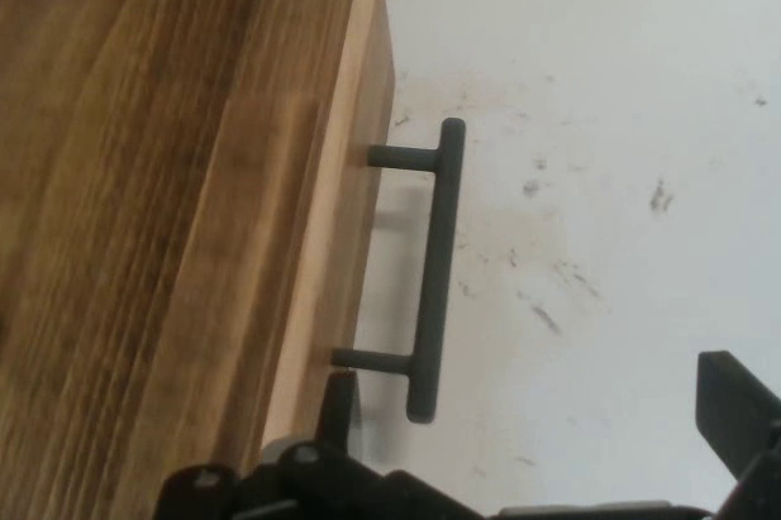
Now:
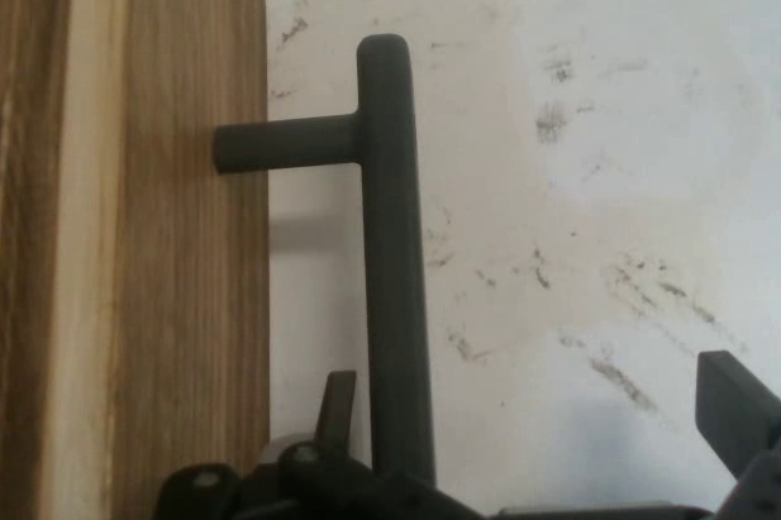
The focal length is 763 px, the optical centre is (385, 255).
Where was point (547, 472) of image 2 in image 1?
[498, 355]
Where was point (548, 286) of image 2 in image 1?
[515, 266]
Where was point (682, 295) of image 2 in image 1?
[583, 281]
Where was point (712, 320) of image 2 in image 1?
[596, 295]
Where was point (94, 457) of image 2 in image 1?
[327, 232]
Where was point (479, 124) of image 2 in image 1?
[493, 183]
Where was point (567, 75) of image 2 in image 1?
[544, 167]
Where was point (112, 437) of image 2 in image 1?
[333, 229]
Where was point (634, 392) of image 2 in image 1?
[551, 324]
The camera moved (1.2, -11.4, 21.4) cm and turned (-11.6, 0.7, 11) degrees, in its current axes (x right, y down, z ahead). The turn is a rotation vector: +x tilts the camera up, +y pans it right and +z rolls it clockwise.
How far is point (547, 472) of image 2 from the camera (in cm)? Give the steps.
In image 1: (498, 355)
Lens distortion: small
With the camera's turn undone = (498, 355) rotated by (11.6, -0.7, -11) degrees = (490, 178)
Shift in y = 178 − 472 = -294 px
Pixels from centre = 178 − 255 = -77 px
Depth = (focal length × move down − pixels from centre × move ahead) ÷ shift = (763 × (-11.4) − (-77) × 21.4) ÷ (-294) = (-8698.2 − (-1647.8)) ÷ (-294) = -7050.4 ÷ (-294) = 24.0 cm
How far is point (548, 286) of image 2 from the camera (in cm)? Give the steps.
In image 1: (515, 266)
Lens distortion: small
With the camera's turn undone = (515, 266) rotated by (11.6, -0.7, -11) degrees = (493, 86)
Shift in y = 86 − 286 = -200 px
Pixels from centre = 86 − 255 = -169 px
Depth = (focal length × move down − pixels from centre × move ahead) ÷ shift = (763 × (-11.4) − (-169) × 21.4) ÷ (-200) = (-8698.2 − (-3616.6)) ÷ (-200) = -5081.6 ÷ (-200) = 25.4 cm
